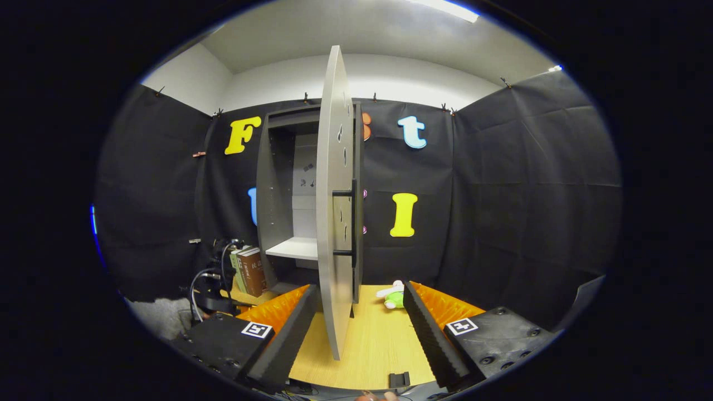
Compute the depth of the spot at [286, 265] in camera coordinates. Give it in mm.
Around 727 mm.

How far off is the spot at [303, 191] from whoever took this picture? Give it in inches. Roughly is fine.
The depth is 31 in.

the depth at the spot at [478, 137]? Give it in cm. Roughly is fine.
Somewhere near 76 cm.

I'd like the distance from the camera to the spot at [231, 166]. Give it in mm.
Its depth is about 929 mm.

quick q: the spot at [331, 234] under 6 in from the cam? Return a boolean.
False

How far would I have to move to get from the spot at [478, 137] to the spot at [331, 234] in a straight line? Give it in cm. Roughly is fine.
About 100 cm.

